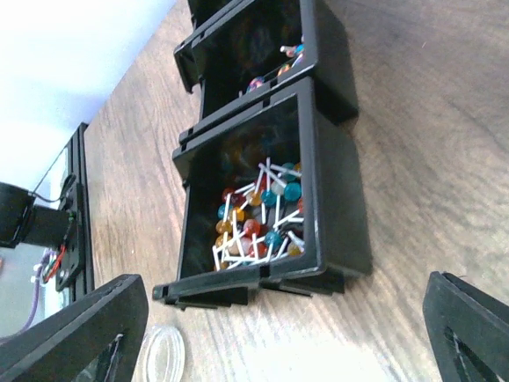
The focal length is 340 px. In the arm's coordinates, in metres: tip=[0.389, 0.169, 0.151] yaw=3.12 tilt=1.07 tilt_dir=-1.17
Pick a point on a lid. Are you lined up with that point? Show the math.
Lid: pixel (163, 350)
Spot straight below the gripper: (430, 324)
Error right in the picture ≈ -0.256 m
Error up in the picture ≈ -0.015 m
Picture right, in the arm's axes = (cos(yaw), sin(yaw)) = (cos(3.12), sin(3.12)) = (-1.000, 0.022)
Picture up, in the arm's axes = (-sin(yaw), cos(yaw)) = (-0.022, -1.000)
Move = error right × picture right + error up × picture up = -0.256 × (-1.000, 0.022) + (-0.015) × (-0.022, -1.000) = (0.256, 0.009) m
New position = tip + move = (0.389, 0.169) + (0.256, 0.009) = (0.645, 0.178) m
Distance to move = √(0.256² + 0.009²) = 0.256 m
Lined up (within 0.02 m)? 0.256 ≥ 0.02, so no
